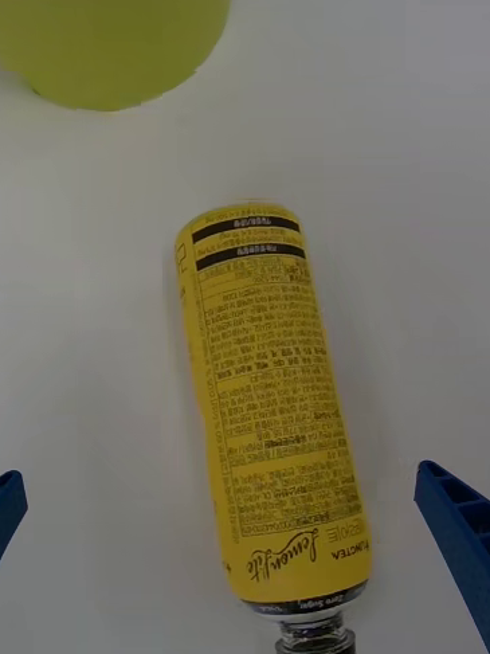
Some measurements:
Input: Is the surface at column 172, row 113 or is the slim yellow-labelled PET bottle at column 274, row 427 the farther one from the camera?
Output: The surface at column 172, row 113 is further away.
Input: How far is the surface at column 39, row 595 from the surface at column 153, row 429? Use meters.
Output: Around 0.097 meters, point to point.
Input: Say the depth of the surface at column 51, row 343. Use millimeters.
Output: Estimated at 287 millimeters.
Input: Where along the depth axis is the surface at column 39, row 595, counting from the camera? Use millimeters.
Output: Estimated at 251 millimeters.
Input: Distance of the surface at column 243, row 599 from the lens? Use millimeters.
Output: That's 204 millimeters.
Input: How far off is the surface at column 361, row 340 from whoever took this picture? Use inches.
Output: 10.6 inches or so.
